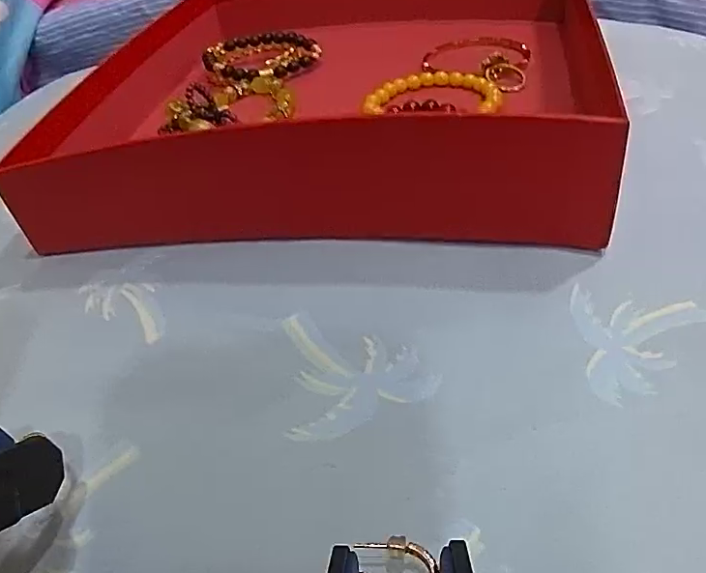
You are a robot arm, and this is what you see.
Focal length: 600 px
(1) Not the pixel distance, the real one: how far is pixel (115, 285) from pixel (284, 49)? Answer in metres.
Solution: 0.206 metres
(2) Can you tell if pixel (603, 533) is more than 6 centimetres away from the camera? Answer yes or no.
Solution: Yes
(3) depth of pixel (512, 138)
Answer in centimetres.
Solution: 16.9 centimetres
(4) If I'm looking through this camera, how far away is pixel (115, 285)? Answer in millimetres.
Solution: 223 millimetres
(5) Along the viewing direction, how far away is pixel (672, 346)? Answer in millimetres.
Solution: 159 millimetres
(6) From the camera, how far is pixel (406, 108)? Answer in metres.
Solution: 0.282 metres
